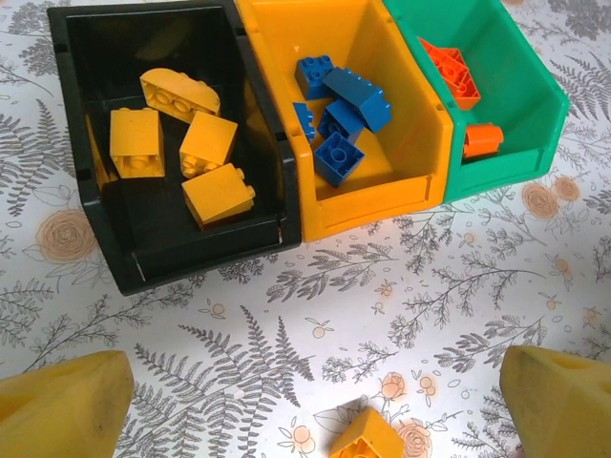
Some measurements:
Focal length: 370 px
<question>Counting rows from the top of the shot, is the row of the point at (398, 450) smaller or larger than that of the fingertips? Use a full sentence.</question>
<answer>The row number is larger for the point at (398, 450).</answer>
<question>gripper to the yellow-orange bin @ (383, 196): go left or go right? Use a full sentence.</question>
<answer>In this image, the yellow-orange bin @ (383, 196) sits on the gripper's right.</answer>
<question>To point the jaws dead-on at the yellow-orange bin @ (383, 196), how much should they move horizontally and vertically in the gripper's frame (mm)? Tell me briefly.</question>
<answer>The gripper should go 52 millimeters right and 25 millimeters down.</answer>
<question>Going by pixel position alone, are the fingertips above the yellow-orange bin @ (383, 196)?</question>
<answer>No.</answer>
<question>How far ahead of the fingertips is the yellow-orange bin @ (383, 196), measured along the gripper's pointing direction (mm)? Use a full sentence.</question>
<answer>The fingertips would draw even with the yellow-orange bin @ (383, 196) after a forward move of 186 millimeters.</answer>
